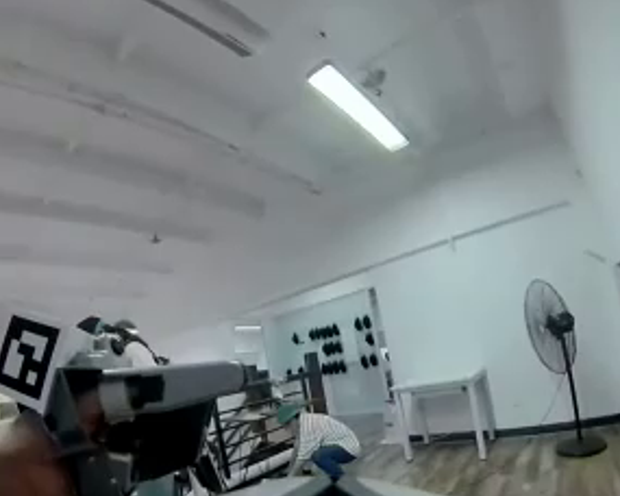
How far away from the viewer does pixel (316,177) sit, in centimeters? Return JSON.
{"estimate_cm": 423.6}

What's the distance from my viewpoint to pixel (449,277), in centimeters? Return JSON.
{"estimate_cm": 323.1}

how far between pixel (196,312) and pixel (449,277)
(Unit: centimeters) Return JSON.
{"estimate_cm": 404.3}

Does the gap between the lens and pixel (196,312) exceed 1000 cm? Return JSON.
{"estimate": false}

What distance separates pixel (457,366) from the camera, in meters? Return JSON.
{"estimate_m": 2.988}

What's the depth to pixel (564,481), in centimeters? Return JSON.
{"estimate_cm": 142.2}

